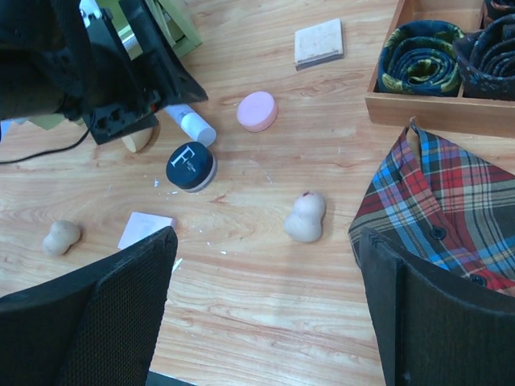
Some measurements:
<question>Annotating this image, I draw a line starting at the gripper and ending at the white tube. Does it head left or right?</question>
<answer>left</answer>
<question>When packing items in order from the camera's right side to its left side, would the gripper be packed after the white tube?</question>
<answer>no</answer>
<question>If the two vertical halves of the frame changed places, would the part of the plaid cloth seen at (x=478, y=221) be found to the right of the centre line?</question>
<answer>no</answer>
